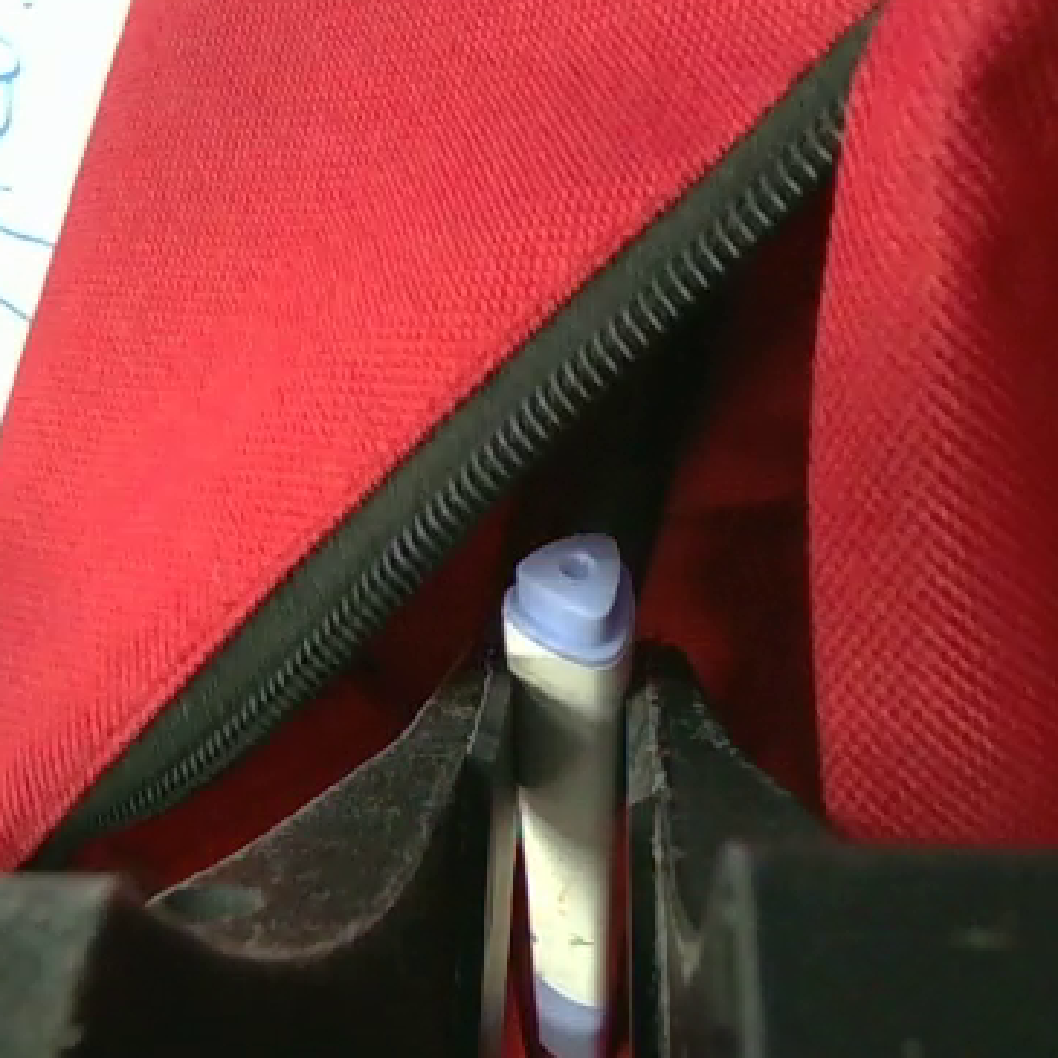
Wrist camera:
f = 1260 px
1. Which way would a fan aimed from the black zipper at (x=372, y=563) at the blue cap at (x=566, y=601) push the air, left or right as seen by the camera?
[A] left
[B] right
[B]
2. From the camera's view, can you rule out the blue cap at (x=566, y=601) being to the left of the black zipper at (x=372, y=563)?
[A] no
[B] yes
[B]
